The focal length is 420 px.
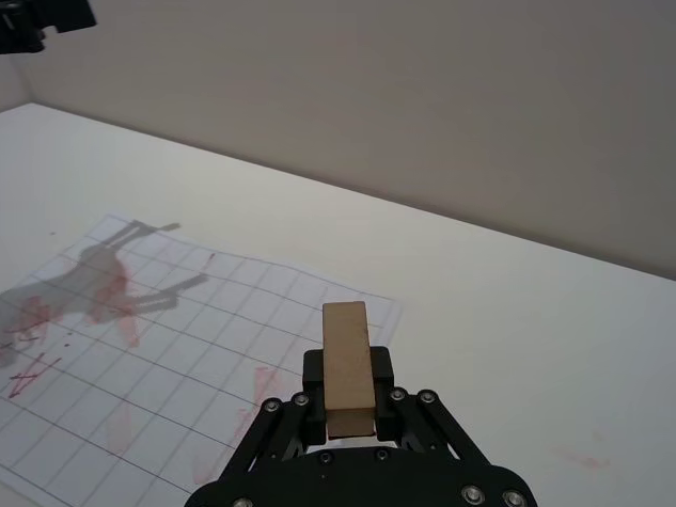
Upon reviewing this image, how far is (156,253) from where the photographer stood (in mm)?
357

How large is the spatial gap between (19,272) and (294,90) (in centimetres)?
28.5

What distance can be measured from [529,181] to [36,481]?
0.396 metres

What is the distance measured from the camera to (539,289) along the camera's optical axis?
0.326 m

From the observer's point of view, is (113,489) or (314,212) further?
(314,212)

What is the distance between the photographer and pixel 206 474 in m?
0.245

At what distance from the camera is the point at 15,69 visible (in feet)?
1.744

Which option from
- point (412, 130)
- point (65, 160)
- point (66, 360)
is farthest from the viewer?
point (65, 160)

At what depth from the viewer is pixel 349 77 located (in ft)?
1.180

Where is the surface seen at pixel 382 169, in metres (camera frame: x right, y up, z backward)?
(0.042, 0.080, -0.398)

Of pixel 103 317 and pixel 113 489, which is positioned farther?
pixel 103 317

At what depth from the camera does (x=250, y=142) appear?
1.467 ft

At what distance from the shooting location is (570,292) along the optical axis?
0.323m

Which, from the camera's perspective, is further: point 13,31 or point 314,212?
point 314,212

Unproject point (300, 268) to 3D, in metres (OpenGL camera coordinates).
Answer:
(-0.031, -0.012, -0.344)

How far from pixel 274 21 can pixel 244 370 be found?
11.42 inches

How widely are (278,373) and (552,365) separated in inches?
7.37

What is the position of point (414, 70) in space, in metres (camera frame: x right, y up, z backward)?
(0.061, 0.146, -0.333)

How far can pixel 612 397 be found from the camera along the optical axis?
26.8 cm

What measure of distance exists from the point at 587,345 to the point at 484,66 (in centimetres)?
21.5

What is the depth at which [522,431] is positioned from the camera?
25.6 centimetres

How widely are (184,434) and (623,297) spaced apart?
33.1 centimetres

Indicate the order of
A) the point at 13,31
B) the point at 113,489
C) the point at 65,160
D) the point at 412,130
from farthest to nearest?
the point at 65,160
the point at 412,130
the point at 113,489
the point at 13,31
